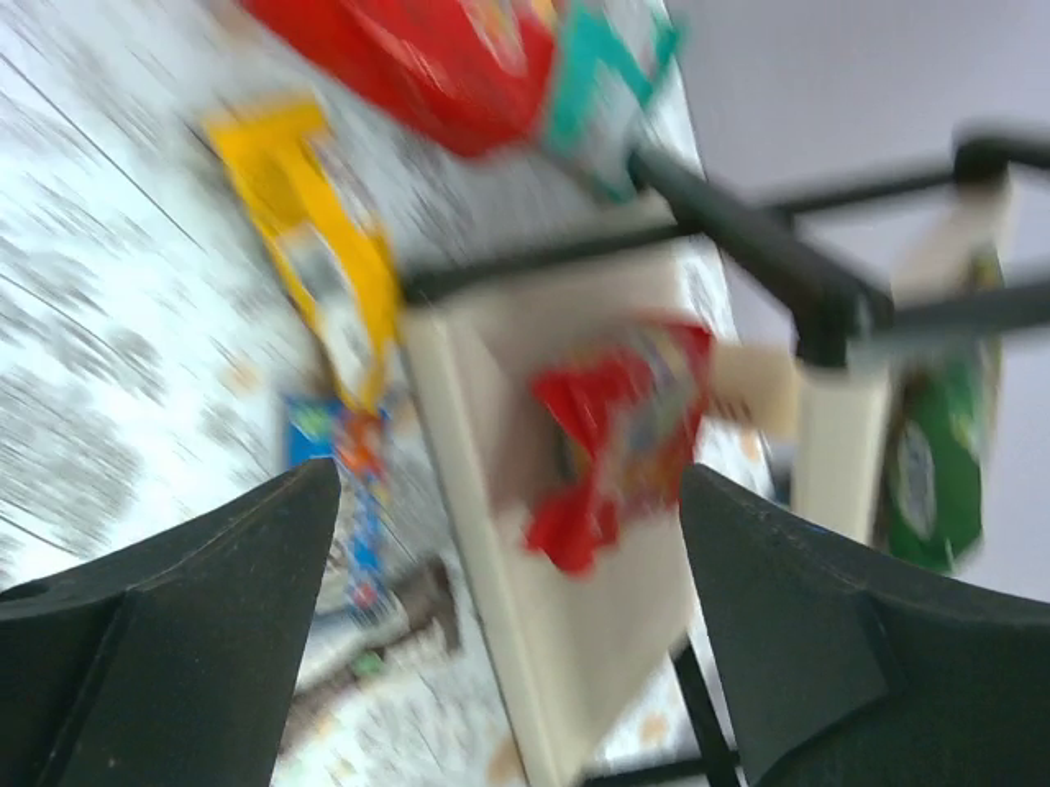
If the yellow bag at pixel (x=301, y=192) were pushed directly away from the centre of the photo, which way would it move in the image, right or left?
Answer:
left
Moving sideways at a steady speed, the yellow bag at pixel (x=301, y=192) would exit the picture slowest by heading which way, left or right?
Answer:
right
